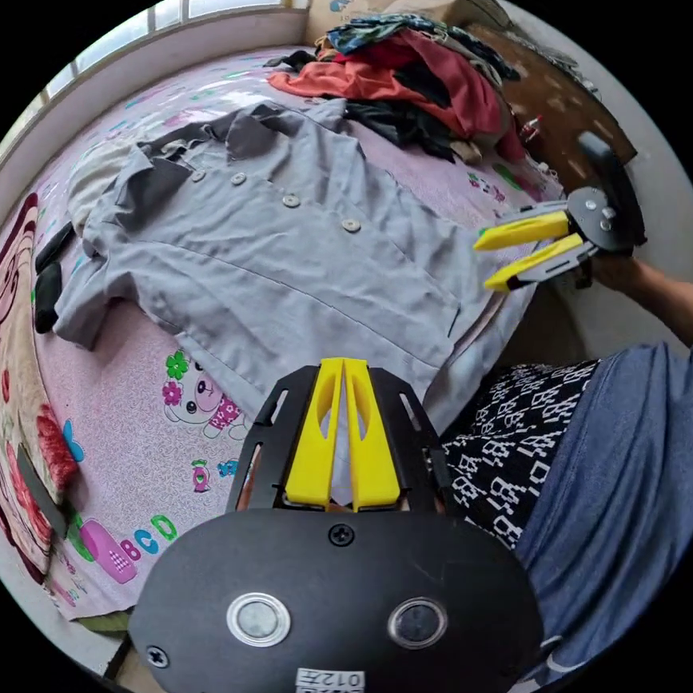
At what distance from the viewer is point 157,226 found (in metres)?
0.227

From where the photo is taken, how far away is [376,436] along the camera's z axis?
0.258ft

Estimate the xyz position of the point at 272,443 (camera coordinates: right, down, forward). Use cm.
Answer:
(-2.6, 3.4, 7.2)

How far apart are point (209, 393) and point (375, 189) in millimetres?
355

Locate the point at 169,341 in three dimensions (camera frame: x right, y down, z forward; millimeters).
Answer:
(-203, -9, 208)

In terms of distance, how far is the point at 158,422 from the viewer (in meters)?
0.194

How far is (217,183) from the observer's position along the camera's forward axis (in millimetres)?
251

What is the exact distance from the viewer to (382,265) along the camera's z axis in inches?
10.33

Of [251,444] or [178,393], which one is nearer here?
[251,444]

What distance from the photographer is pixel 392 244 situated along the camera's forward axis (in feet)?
0.882

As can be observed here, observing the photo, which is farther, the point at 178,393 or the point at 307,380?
the point at 178,393

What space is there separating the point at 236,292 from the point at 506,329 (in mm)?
378

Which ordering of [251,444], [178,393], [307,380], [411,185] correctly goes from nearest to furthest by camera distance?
[251,444] → [307,380] → [178,393] → [411,185]

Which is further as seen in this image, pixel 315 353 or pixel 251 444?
pixel 315 353

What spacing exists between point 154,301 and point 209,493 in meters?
0.233

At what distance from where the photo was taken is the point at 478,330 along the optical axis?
276mm

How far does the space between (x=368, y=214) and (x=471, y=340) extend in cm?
21.7

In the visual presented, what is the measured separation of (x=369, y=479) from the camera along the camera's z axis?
6.3cm

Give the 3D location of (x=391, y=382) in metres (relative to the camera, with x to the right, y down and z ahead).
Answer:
(0.021, 0.017, 0.105)

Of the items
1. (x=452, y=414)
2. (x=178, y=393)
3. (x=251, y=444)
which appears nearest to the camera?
(x=251, y=444)

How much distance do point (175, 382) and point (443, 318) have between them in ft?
1.062

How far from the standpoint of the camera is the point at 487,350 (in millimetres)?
282

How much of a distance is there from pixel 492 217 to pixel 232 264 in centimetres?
48.8
